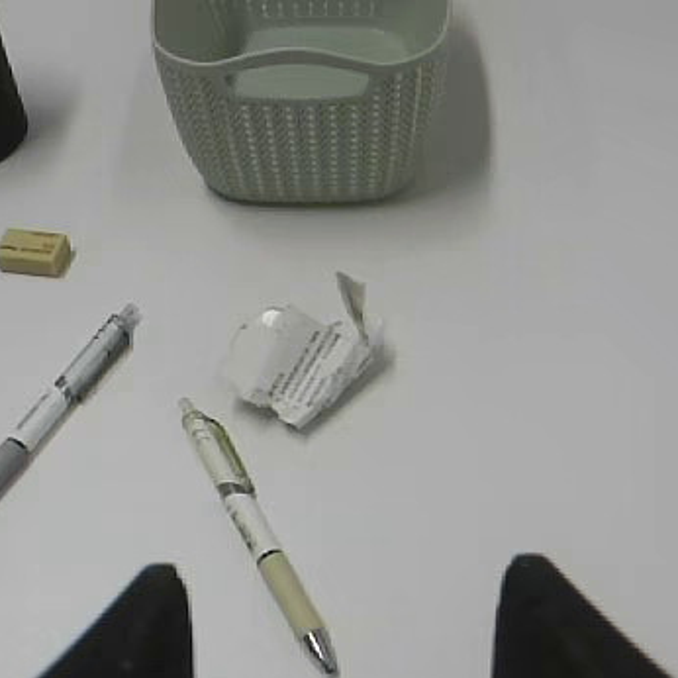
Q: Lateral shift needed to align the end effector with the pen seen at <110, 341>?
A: left by 105 mm
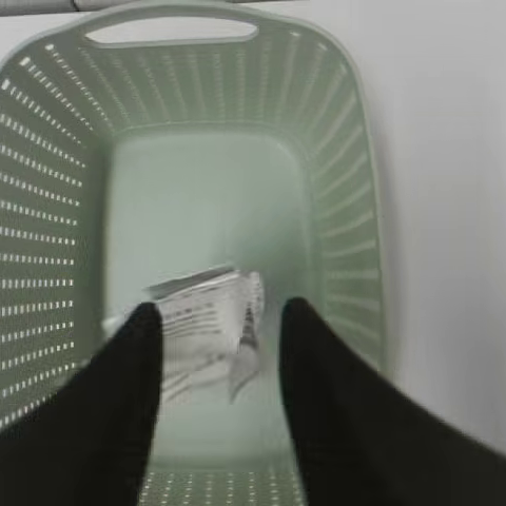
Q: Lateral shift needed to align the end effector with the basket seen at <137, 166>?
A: left by 43 mm
